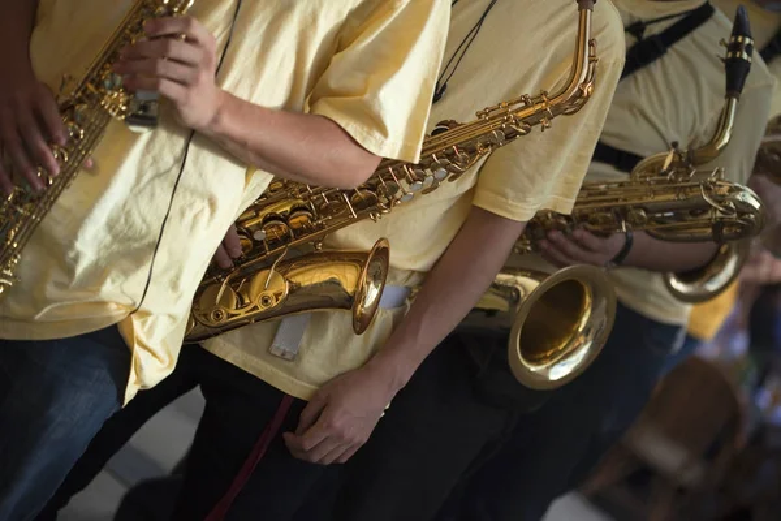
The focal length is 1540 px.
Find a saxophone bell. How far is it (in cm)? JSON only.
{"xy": [294, 291], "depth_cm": 193.4}
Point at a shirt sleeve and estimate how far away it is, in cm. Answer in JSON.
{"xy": [551, 153], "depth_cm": 199.6}
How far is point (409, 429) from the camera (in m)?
2.178
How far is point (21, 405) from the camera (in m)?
1.654
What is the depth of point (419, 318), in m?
1.994
